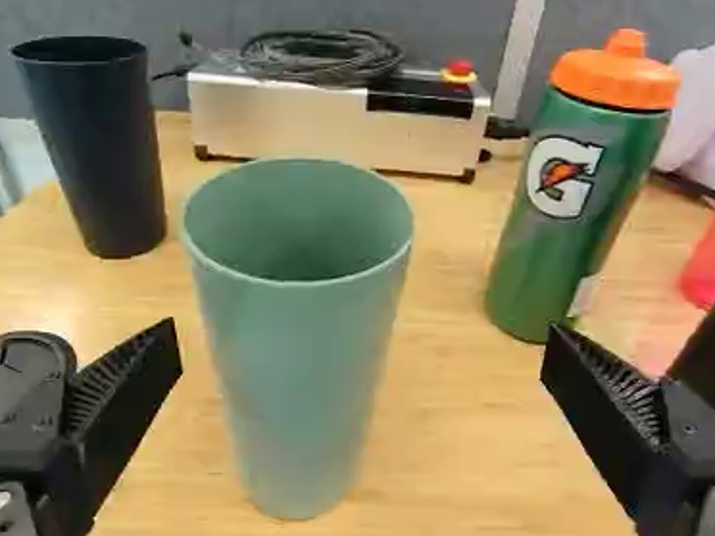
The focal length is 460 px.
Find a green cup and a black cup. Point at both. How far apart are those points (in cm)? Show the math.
Green cup: at (296, 243), depth: about 22.8 cm
Black cup: at (87, 83), depth: about 31.0 cm
Gap in the image plane: about 18.6 cm
Depth gap = 31.0 - 22.8 = 8.2 cm
Total distance = sqrt(gap in the image plane^2 + depth gap^2) = sqrt(18.6^2 + 8.2^2) = 20.3 cm
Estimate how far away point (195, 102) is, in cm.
52.6
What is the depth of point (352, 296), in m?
0.146
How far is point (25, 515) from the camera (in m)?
0.099
